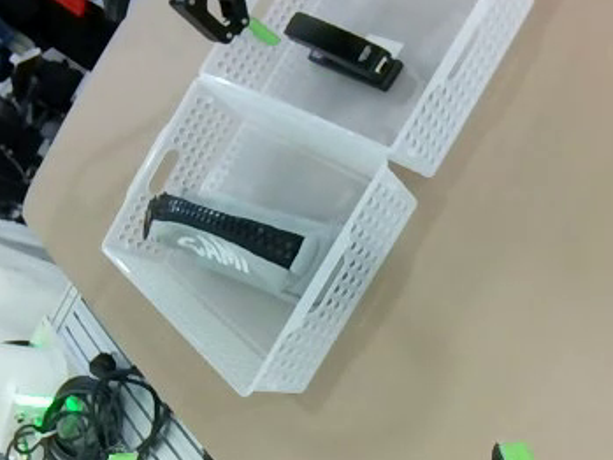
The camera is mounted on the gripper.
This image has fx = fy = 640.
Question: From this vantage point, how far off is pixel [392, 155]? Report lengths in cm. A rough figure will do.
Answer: Approximately 47 cm.

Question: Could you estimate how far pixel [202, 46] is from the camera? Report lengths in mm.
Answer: About 820 mm from the camera.

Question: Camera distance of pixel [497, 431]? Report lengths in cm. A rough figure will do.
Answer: Its depth is about 42 cm.

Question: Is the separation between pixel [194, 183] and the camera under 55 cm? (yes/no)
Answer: No

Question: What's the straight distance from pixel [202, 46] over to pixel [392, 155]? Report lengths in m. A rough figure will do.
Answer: I'd say 0.44 m.

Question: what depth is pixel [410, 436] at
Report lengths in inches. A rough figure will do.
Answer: It's roughly 18 in from the lens.

